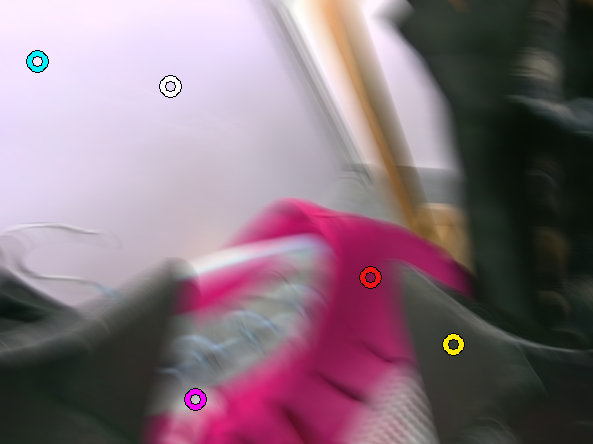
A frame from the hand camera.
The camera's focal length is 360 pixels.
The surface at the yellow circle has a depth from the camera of 94 mm.
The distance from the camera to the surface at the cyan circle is 529 mm.
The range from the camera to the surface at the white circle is 663 mm.
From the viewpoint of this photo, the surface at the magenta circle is 255 mm away.
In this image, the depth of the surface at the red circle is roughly 242 mm.
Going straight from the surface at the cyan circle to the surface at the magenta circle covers 552 mm.
